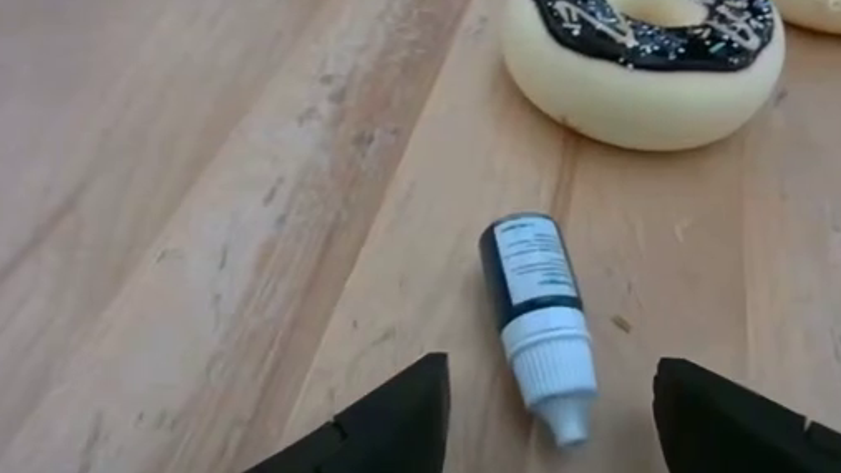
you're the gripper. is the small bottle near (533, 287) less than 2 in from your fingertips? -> Yes
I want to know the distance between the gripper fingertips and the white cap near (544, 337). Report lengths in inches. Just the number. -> 0.4
